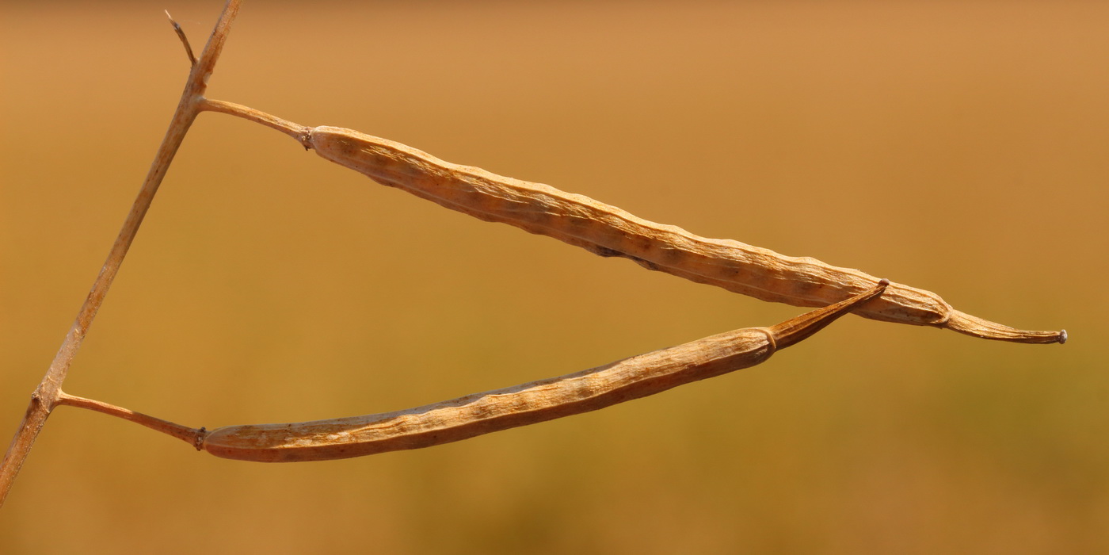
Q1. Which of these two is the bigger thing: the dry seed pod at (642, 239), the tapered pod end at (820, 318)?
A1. The dry seed pod.

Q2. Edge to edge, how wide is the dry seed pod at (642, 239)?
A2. ~4mm.

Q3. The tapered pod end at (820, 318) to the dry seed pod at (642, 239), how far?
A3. ~17mm.

